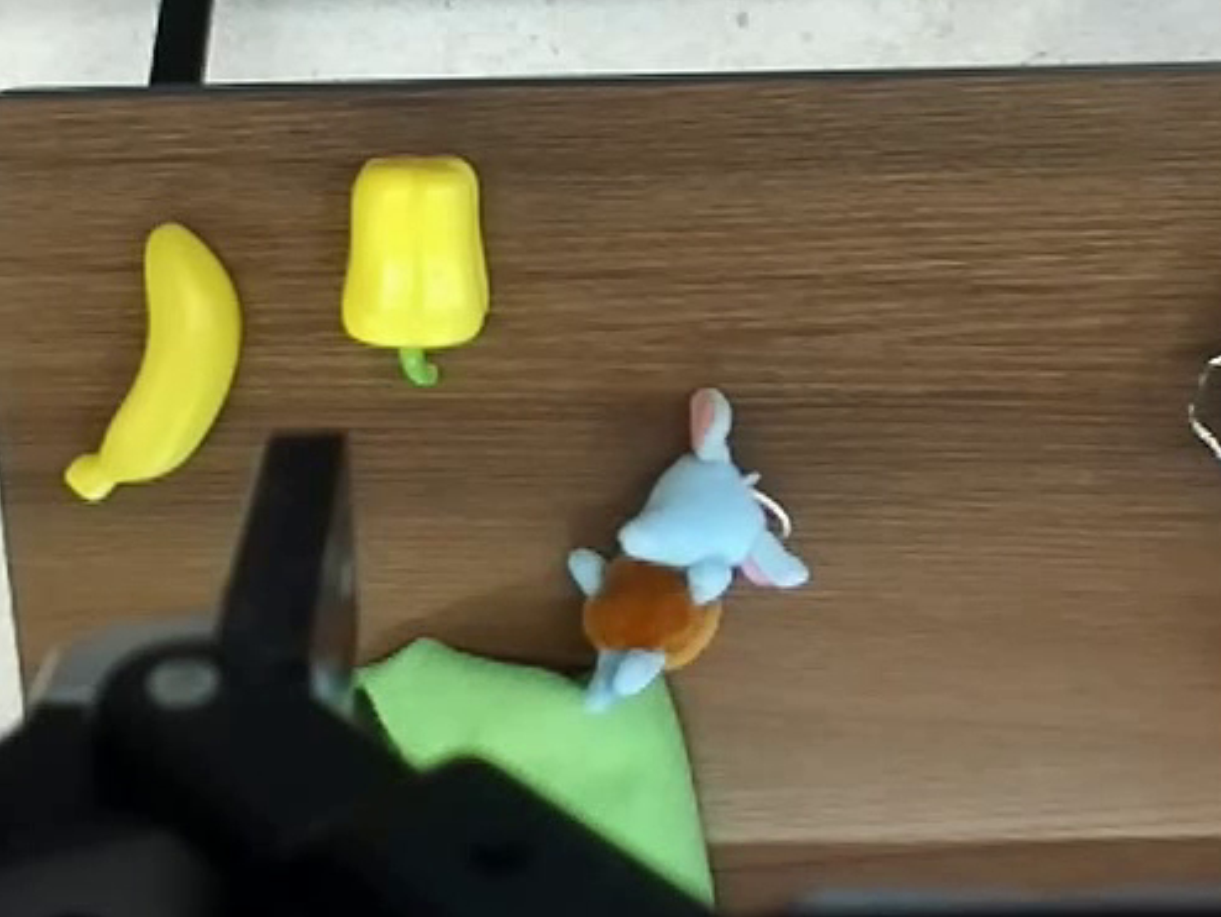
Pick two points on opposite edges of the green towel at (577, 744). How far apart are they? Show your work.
Physical span ≈ 12.1 cm
Opposite edges: (391, 655), (694, 800)
Span in the image = sqrt((694 - 391)^2 + (800 - 655)^2) = 336 px
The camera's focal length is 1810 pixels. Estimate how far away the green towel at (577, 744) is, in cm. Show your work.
Distance from the camera = focal length * physical span / span in the image = 1810 * 12.1 / 336 = 65.2 cm
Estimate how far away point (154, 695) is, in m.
0.11
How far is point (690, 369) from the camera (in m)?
0.60
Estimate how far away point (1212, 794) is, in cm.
66.5
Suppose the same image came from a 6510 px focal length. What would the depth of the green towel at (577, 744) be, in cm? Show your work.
Distance from the camera = focal length * physical span / span in the image = 6510 * 12.1 / 336 = 234.4 cm
